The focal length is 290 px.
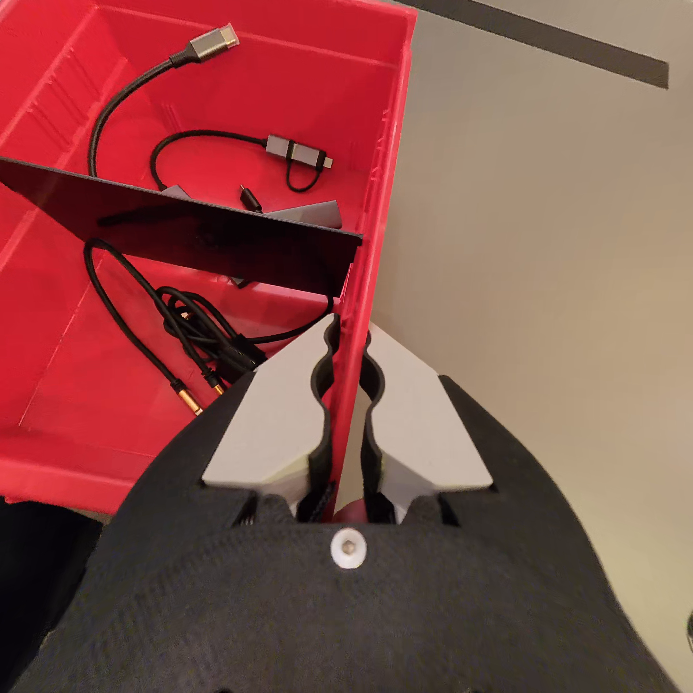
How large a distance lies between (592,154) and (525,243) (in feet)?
0.450

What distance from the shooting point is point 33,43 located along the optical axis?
158mm

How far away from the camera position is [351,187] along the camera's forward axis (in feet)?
0.815

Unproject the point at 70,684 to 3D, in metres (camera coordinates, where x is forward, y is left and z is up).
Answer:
(0.037, 0.035, -0.042)

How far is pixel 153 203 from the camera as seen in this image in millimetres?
144

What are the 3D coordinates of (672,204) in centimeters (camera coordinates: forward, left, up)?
(27.5, -30.6, 13.4)

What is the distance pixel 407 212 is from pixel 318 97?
0.346ft

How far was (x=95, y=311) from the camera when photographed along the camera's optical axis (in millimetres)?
203

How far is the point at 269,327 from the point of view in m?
0.210

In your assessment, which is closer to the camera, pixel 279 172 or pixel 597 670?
pixel 597 670

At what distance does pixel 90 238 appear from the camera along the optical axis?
0.608ft

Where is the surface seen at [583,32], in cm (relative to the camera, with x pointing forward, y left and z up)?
(34.5, -27.9, 37.0)

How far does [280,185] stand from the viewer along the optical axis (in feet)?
0.801

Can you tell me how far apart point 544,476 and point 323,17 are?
0.255 metres

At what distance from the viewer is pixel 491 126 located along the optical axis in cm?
29.2

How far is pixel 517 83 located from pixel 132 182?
1.276ft

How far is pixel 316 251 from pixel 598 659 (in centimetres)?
15.4

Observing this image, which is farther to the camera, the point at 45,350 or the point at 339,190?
the point at 339,190

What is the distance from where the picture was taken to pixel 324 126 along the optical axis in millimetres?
228

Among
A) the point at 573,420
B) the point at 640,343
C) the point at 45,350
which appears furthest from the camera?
the point at 640,343

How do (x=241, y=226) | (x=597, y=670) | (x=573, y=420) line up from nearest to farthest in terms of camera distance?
(x=597, y=670) → (x=241, y=226) → (x=573, y=420)

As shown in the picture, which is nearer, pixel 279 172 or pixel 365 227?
pixel 365 227

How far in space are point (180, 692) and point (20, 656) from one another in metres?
0.430
